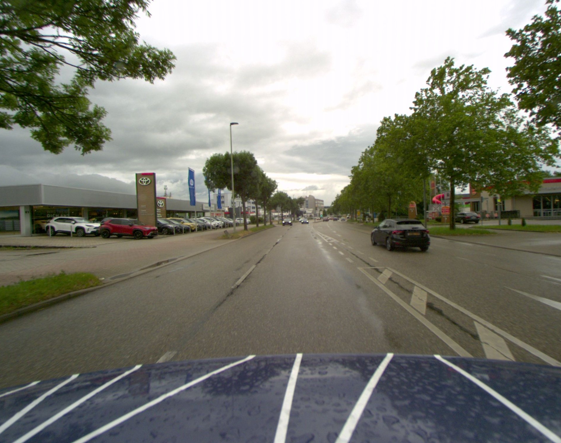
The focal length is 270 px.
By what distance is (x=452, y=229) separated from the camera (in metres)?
20.0

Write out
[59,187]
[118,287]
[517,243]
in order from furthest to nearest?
[59,187], [517,243], [118,287]

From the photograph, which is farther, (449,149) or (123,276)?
(449,149)

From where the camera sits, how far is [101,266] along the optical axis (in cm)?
1061

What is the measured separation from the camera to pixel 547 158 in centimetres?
1674

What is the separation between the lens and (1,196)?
22148mm

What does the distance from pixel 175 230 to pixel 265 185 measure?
19.6 metres

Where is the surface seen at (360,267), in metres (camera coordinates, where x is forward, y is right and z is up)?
(8.59, 2.64, -1.51)

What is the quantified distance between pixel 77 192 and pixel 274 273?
23.8 meters

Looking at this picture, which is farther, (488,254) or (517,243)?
(517,243)

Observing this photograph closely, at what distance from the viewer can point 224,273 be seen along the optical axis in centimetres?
867

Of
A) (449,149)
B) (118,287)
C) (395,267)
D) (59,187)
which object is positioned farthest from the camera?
(59,187)

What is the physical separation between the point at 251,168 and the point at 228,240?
9970 millimetres

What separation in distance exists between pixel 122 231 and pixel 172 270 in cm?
1410

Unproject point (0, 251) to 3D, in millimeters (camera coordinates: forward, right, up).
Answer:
(16056, -15306, -1636)

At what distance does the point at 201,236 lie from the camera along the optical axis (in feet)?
80.3

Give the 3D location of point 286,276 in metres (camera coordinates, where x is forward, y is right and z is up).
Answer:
(7.80, 0.21, -1.58)

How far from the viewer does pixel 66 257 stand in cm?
1294

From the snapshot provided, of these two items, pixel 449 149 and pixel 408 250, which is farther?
pixel 449 149

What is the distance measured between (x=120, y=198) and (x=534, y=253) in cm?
3301

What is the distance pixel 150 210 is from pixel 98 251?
945cm

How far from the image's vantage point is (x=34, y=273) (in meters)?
9.60

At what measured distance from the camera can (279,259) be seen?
11.0m
